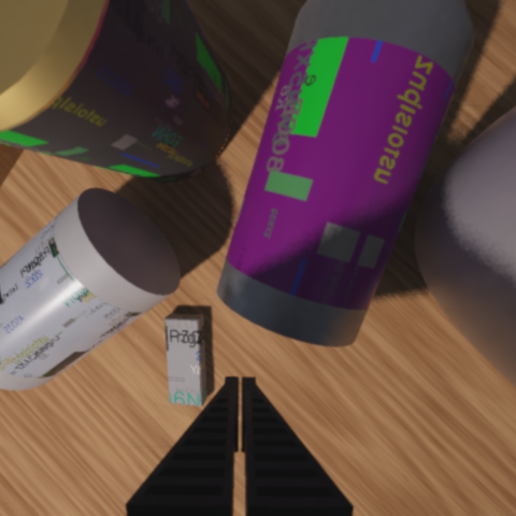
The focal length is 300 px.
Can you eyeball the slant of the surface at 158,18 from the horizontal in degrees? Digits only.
90
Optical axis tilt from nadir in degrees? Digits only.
11
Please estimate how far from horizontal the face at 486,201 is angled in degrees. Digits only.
88
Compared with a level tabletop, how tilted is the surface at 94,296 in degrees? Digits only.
29
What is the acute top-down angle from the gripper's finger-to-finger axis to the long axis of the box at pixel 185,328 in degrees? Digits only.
88
